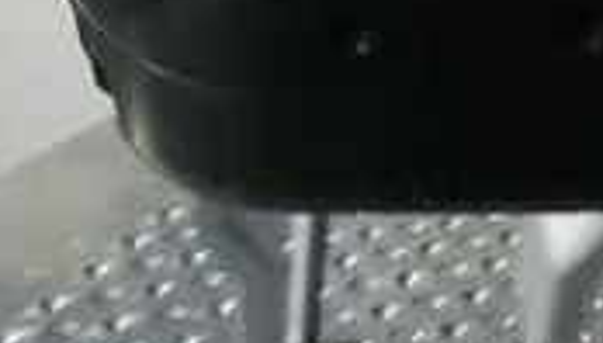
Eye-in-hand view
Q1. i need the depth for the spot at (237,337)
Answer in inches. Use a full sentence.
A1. The distance from the camera to the spot at (237,337) is 10.6 inches.

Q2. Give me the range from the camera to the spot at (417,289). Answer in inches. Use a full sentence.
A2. The depth of the spot at (417,289) is 11.7 inches.

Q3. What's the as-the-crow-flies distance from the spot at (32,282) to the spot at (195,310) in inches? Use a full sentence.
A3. The 3D distance between the spot at (32,282) and the spot at (195,310) comes to 1.8 inches.

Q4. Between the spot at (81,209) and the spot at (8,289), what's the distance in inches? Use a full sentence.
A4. The segment joining the spot at (81,209) and the spot at (8,289) has a length of 2.0 inches.

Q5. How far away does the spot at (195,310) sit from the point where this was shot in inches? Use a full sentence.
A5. The camera is separated from the spot at (195,310) by 11.1 inches.

